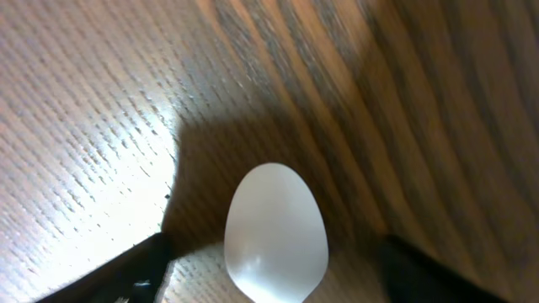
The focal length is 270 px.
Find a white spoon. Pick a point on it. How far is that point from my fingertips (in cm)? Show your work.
Where the fingertips would meet: at (268, 249), depth ~ 9.5 cm
White spoon: at (275, 240), depth ~ 9.0 cm
Ahead = object depth - fingertip depth = 9.0 - 9.5 = -0.5 cm
Right of the fingertips ~ 0.2 cm
Down from the fingertips ~ -0.5 cm
Straight-line distance = sqrt(ahead**2 + right**2 + down**2) = sqrt((-0.5)**2 + 0.2**2 + (-0.5)**2) = 0.7 cm
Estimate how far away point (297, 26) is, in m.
0.076
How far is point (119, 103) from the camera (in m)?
0.082
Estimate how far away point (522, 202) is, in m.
0.091
